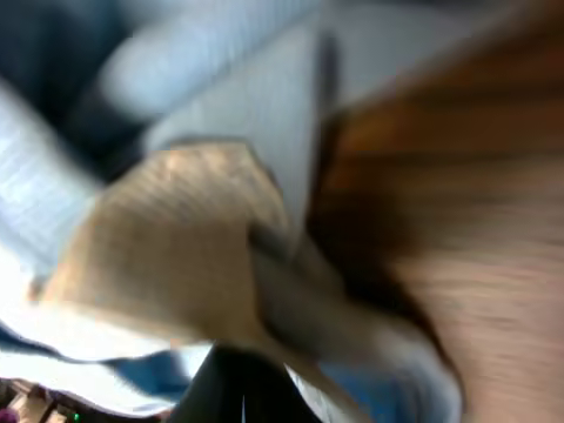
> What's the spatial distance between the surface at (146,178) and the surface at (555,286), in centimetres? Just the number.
7.2
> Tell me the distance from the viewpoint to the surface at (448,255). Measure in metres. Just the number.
0.071
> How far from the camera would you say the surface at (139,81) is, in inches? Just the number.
2.5
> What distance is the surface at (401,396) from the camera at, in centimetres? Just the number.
9.7
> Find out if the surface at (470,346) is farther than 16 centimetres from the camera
no
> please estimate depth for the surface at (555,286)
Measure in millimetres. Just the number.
67
